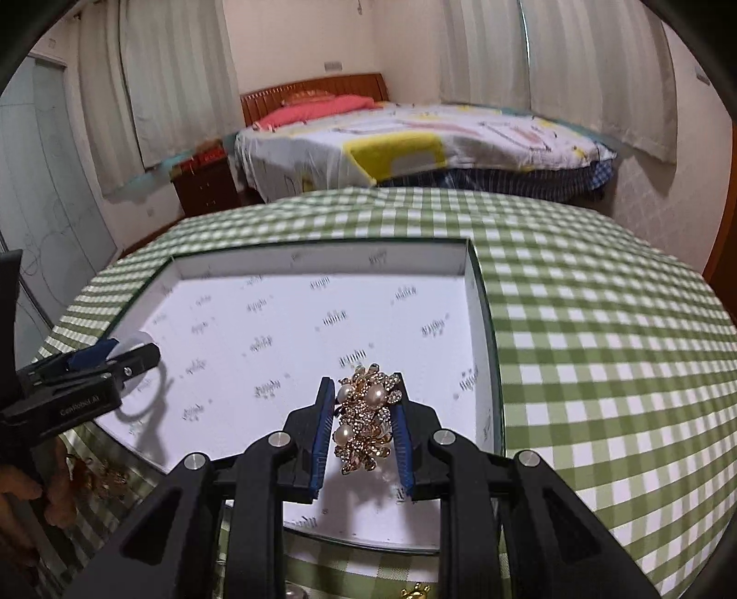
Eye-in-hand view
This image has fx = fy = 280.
Operator: Nearer to camera: the spot at (141, 265), or the spot at (419, 384)?
Robot: the spot at (419, 384)
Operator: depth of the spot at (120, 316)
Robot: 0.215 m
Operator: Which sits in front relative to the camera, the spot at (329, 320) or the spot at (550, 355)?
Robot: the spot at (550, 355)
Operator: how far is it the spot at (419, 384) to the spot at (141, 265)
Robot: 0.492 m
